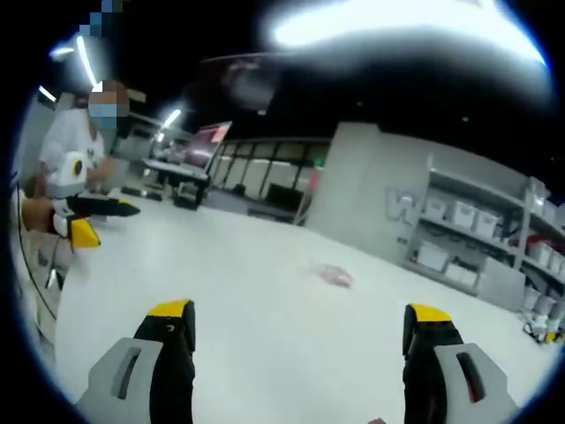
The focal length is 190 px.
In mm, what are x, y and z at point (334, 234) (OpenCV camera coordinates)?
(859, 329, 3757)

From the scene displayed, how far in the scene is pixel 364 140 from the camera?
12.310 feet

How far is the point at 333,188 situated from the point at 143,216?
3890mm

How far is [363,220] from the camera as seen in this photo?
3.514m

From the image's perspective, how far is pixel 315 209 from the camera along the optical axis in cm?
407.0

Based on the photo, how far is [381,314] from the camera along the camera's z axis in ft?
0.917

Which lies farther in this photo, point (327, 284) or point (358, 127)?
point (358, 127)

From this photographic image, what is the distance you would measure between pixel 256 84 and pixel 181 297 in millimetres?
820

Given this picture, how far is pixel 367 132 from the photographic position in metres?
3.710

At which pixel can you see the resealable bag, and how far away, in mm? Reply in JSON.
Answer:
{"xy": [334, 276], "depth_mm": 390}

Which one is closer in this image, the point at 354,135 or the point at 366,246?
the point at 366,246

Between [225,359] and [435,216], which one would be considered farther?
[435,216]

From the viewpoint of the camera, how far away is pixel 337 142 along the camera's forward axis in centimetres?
408.1

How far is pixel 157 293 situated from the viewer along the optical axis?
15.0 centimetres

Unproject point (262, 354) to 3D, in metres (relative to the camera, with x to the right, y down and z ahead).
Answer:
(-0.026, 0.121, 0.133)

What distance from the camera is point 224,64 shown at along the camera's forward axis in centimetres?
67.2

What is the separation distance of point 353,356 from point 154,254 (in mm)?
297

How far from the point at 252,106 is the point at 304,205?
3.587m
